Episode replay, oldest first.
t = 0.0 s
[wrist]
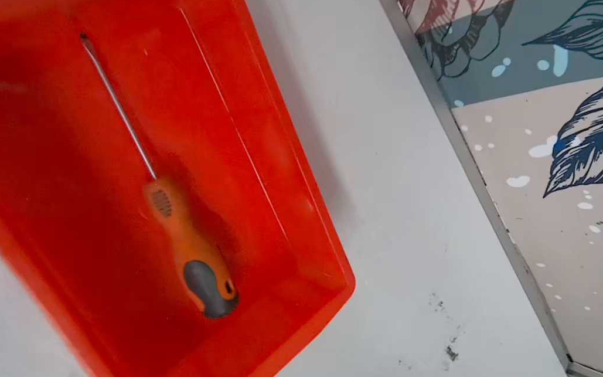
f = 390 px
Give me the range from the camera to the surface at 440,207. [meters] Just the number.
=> 0.388
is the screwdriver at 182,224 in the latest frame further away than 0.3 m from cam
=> no
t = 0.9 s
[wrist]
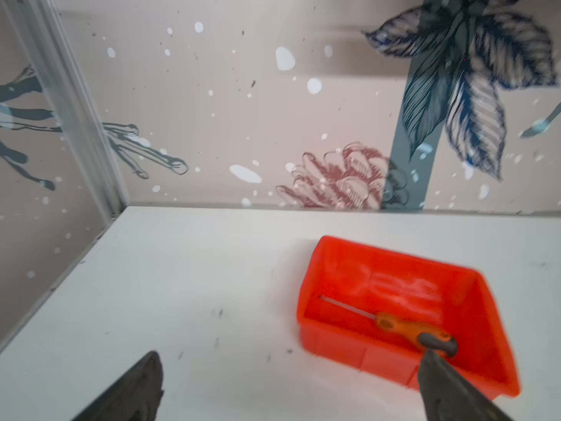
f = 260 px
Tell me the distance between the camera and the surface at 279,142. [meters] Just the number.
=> 0.483
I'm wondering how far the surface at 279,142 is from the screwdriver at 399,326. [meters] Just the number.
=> 0.337
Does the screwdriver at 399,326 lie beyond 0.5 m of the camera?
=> no
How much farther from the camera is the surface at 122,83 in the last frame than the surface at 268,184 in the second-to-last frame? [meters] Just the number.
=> 0.168
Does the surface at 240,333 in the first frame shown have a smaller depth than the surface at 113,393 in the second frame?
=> no
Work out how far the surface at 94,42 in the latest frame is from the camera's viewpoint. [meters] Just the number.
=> 0.410
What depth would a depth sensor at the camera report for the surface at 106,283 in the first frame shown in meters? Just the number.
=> 0.233
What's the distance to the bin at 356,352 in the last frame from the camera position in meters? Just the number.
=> 0.255
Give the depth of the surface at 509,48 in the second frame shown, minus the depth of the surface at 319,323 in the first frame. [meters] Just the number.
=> 0.151
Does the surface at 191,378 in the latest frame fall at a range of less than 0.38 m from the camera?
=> yes
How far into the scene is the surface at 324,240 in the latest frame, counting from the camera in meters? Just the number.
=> 0.347
